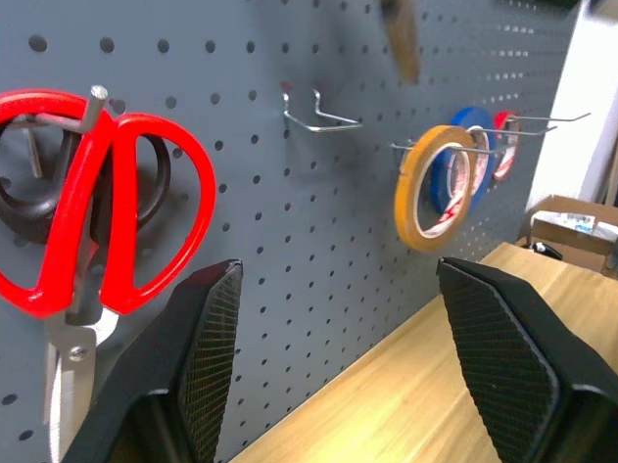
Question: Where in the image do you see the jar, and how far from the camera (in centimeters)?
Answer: This photo doesn't show any jar.

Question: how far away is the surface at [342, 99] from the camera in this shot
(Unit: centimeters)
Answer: 25.6 centimeters from the camera.

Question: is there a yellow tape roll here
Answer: yes

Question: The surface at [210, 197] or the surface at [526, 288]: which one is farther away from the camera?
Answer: The surface at [210, 197].

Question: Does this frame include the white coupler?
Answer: no

